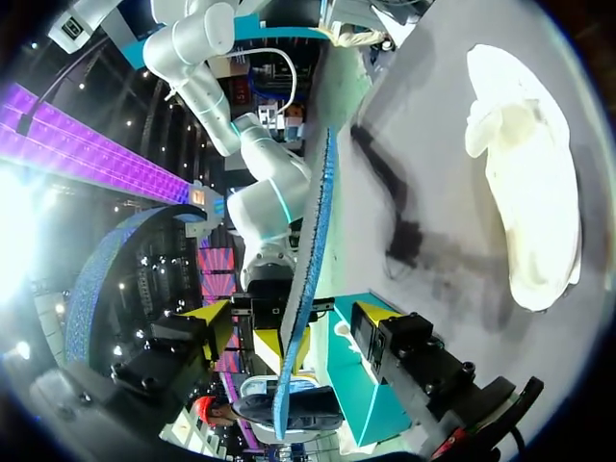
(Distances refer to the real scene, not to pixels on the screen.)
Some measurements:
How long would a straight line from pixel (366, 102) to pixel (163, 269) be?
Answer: 244.3 in
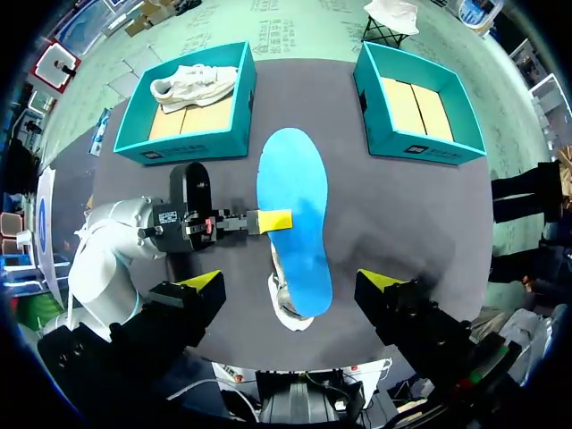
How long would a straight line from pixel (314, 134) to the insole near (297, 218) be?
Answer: 12.4 in
